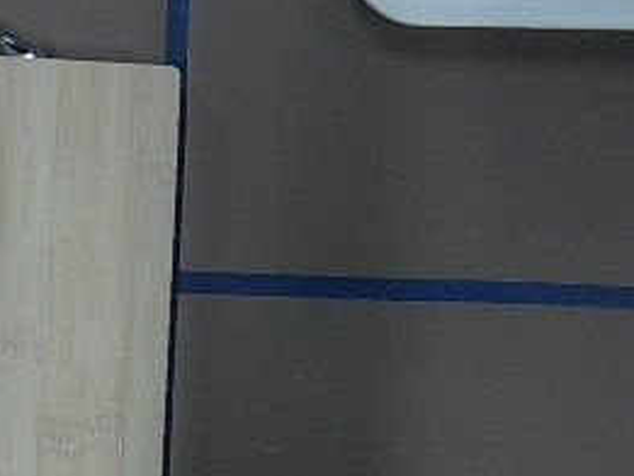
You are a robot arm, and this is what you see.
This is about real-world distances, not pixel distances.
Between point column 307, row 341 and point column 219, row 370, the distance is 41mm.
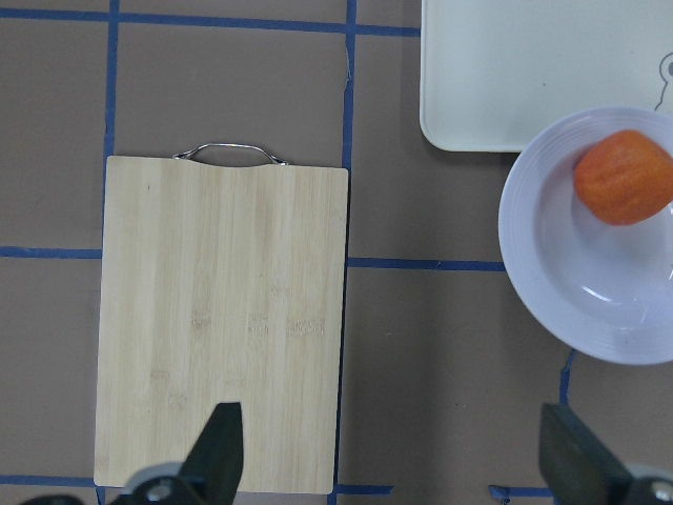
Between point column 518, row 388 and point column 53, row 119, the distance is 554mm.
